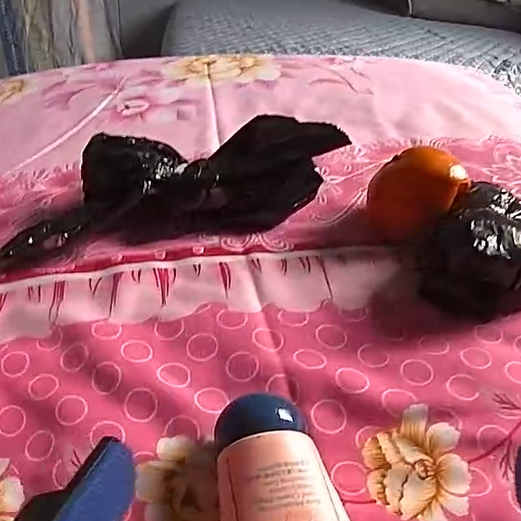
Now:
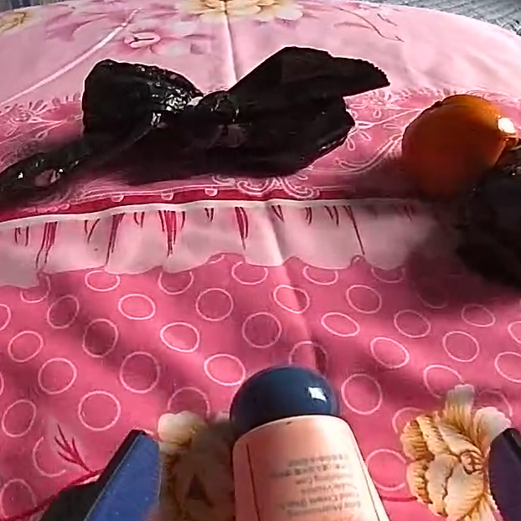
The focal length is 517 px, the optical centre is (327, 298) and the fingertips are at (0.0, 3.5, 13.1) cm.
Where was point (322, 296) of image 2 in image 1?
[295, 335]
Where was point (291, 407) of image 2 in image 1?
[261, 425]
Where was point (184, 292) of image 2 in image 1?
[177, 338]
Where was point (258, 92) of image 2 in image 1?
[235, 158]
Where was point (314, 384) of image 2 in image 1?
[282, 407]
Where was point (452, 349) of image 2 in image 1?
[409, 375]
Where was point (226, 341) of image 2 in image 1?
[213, 377]
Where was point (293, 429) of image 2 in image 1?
[263, 442]
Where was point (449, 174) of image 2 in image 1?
[408, 222]
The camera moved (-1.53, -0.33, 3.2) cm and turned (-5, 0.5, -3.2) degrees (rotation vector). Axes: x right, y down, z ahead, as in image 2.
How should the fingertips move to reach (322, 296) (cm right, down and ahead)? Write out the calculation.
Same point in image 1: (295, 335)
Lens distortion: small
Corrected for the turn = (295, 335) rotated by (5, -0.5, 3.2) degrees = (290, 288)
Shift in x = 290 - 322 = -32 px
Pixels from centre = 290 - 327 = -37 px
Depth = (focal length · move right - pixels from centre · move ahead) / shift = (517 · (-1.53) - (-37) · 3.2) / (-32) = (-791.01 - (-118.4)) / (-32) = -672.61 / (-32) = 21.0 cm
Right of the camera = (x - centre x) · depth / focal length = (322 - 327) · 21.0 / 517 = -0.2 cm
Down from the camera = (y - centre y) · depth / focal length = (296 - 298) · 21.0 / 517 = -0.1 cm
Offset = (right, down, depth) - fingertips = (-0.2, -0.1, 21.0) - (0.0, 3.5, 13.1) = (-0.2, -3.6, 7.9) cm
Would closing now pinch that exact spot? no
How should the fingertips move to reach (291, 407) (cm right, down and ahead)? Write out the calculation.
Same point in image 1: (261, 425)
Lens distortion: small
Corrected for the turn = (261, 425) rotated by (5, -0.5, 3.2) degrees = (252, 374)
Shift in x = 252 - 291 = -39 px
Pixels from centre = 252 - 327 = -75 px
Depth = (focal length · move right - pixels from centre · move ahead) / shift = (517 · (-1.53) - (-75) · 3.2) / (-39) = (-791.01 - (-240)) / (-39) = -551.01 / (-39) = 14.1 cm
Right of the camera = (x - centre x) · depth / focal length = (291 - 327) · 14.1 / 517 = -1.0 cm
Down from the camera = (y - centre y) · depth / focal length = (407 - 298) · 14.1 / 517 = 3.0 cm
Offset = (right, down, depth) - fingertips = (-1.0, 3.0, 14.1) - (0.0, 3.5, 13.1) = (-1.0, -0.5, 1.0) cm
Would closing now pinch that exact spot? maybe
